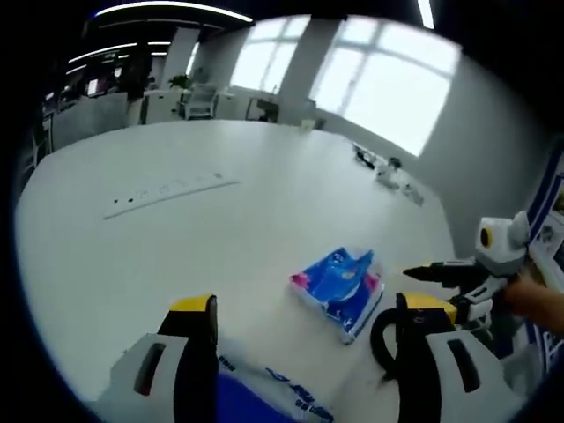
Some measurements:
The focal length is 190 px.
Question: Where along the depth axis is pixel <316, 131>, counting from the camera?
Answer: It's 1.33 m away.

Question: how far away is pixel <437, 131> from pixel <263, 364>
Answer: 2.39 m or so.

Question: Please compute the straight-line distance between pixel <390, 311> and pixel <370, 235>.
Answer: The distance is about 0.19 m.

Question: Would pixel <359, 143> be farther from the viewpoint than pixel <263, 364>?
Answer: yes

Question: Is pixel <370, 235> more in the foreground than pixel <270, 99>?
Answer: yes

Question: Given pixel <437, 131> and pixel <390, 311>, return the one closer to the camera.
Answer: It looks like pixel <390, 311> is nearer.

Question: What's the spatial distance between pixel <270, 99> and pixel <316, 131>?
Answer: It's about 2.01 m.

